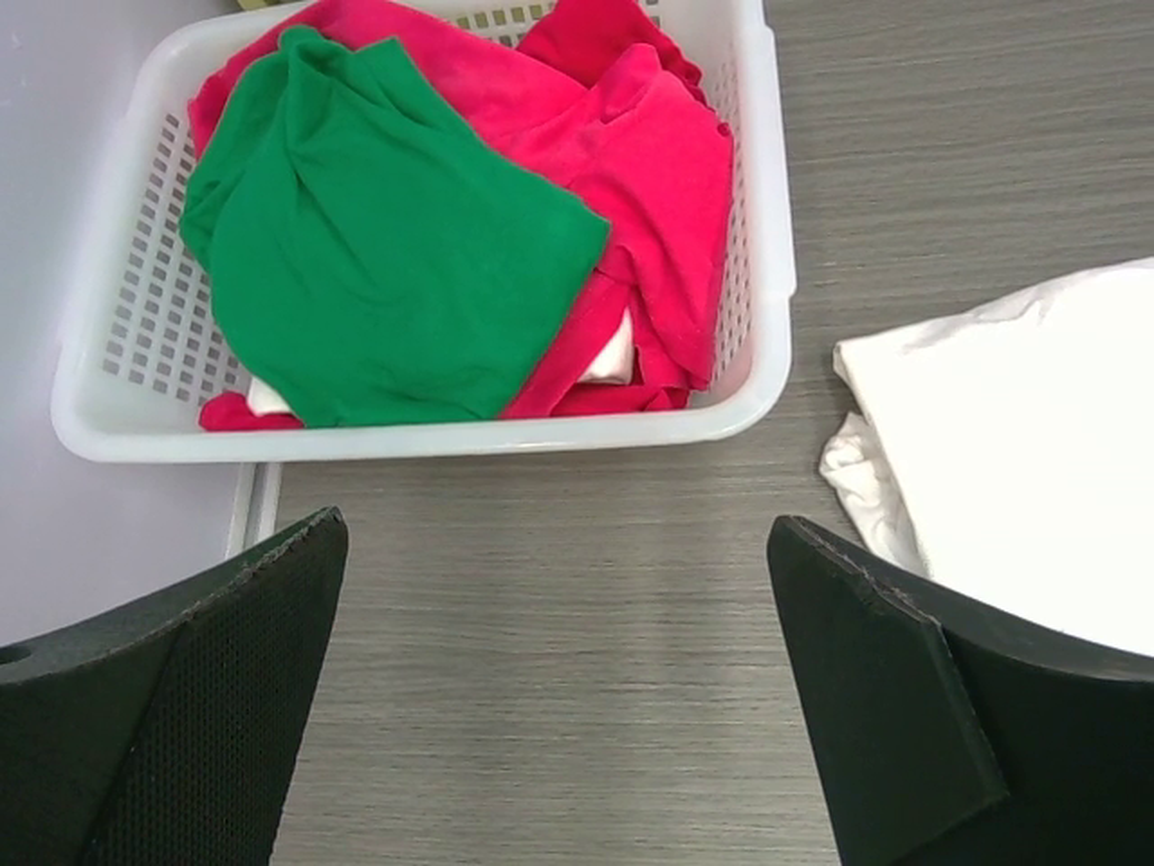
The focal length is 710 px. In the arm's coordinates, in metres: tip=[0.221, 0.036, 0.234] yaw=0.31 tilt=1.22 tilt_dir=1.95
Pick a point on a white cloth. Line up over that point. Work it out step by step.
White cloth: at (1007, 410)
Going straight down, the gripper lands at: (648, 616)
Gap right in the picture ≈ 0.171 m
Gap up in the picture ≈ 0.085 m
Picture right, in the arm's axes = (cos(yaw), sin(yaw)) = (cos(0.31), sin(0.31)) = (0.952, 0.305)
Picture up, in the arm's axes = (-sin(yaw), cos(yaw)) = (-0.305, 0.952)
Move = gap right · picture right + gap up · picture up = 0.171 · (0.952, 0.305) + 0.085 · (-0.305, 0.952) = (0.137, 0.133) m
Goal = tip + move = (0.221, 0.036) + (0.137, 0.133) = (0.358, 0.169) m
Distance to move = √(0.137² + 0.133²) = 0.191 m
Lined up before the move (within 0.02 m)? 0.191 ≥ 0.02, so no
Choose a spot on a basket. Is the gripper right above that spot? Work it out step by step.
Basket: at (146, 356)
Going straight down, the gripper lands at: (648, 616)
Gap right in the picture ≈ -0.260 m
Gap up in the picture ≈ 0.134 m
Picture right, in the arm's axes = (cos(yaw), sin(yaw)) = (cos(0.31), sin(0.31)) = (0.952, 0.305)
Picture up, in the arm's axes = (-sin(yaw), cos(yaw)) = (-0.305, 0.952)
Move = gap right · picture right + gap up · picture up = -0.260 · (0.952, 0.305) + 0.134 · (-0.305, 0.952) = (-0.288, 0.048) m
Goal = tip + move = (0.221, 0.036) + (-0.288, 0.048) = (-0.067, 0.084) m
Distance to move = √((-0.288)² + 0.048²) = 0.292 m
Lined up (within 0.02 m)? 0.292 ≥ 0.02, so no
